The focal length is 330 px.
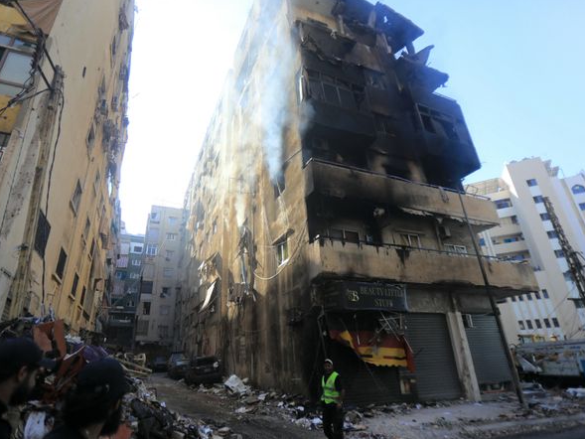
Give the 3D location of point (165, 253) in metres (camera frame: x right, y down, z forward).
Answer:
(-19.05, 5.12, 48.62)

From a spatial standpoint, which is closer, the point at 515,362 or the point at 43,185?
the point at 43,185

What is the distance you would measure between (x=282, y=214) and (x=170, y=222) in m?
41.8

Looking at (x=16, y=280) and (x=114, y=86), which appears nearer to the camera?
(x=16, y=280)

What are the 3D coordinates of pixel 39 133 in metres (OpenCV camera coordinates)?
(-6.26, -2.12, 7.81)

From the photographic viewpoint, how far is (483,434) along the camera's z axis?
28.7ft

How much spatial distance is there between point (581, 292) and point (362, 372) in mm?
12221

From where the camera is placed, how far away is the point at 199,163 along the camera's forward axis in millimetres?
37863

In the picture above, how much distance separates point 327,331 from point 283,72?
13.0 metres

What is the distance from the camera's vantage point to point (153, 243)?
50.8 m

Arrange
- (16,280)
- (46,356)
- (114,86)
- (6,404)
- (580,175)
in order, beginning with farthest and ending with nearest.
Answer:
(580,175) → (114,86) → (16,280) → (46,356) → (6,404)

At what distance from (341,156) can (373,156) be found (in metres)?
1.87

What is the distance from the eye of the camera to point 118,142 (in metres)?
22.2

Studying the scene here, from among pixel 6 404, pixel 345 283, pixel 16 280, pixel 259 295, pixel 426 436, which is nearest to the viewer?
pixel 6 404

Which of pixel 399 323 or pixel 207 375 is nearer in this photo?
pixel 399 323

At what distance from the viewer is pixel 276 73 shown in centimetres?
1818

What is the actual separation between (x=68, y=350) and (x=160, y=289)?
41898mm

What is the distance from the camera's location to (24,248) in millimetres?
7139

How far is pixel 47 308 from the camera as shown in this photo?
34.9 feet

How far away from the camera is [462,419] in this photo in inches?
409

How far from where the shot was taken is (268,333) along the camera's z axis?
15.3 m

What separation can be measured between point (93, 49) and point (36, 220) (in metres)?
9.17

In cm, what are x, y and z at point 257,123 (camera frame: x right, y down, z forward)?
(-209, -566, 1957)
